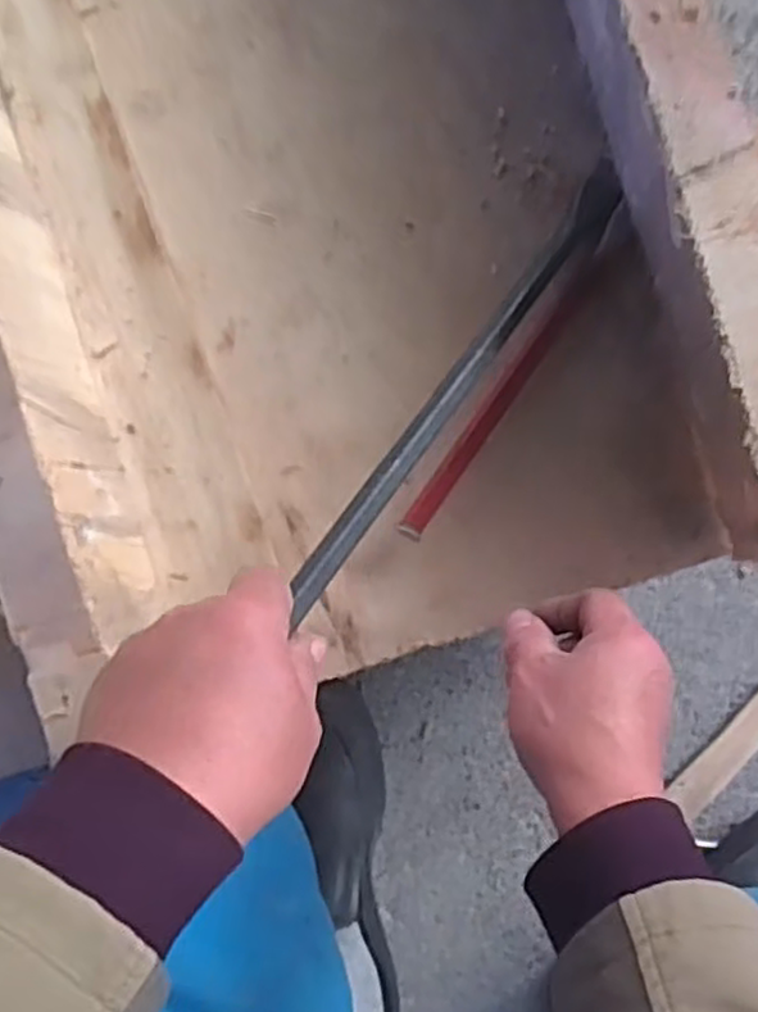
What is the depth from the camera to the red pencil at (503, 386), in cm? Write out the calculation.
Edges: (595, 261), (405, 536)
Physical size parallel to the image plane ~ 19.1 cm
Apparent size = sqrt((595 - 405)**2 + (536 - 261)**2) = 334 px
Focal length ~ 890 px
Distance from the camera = focal length * physical size / apparent size = 890 * 19.1 / 334 = 50.9 cm
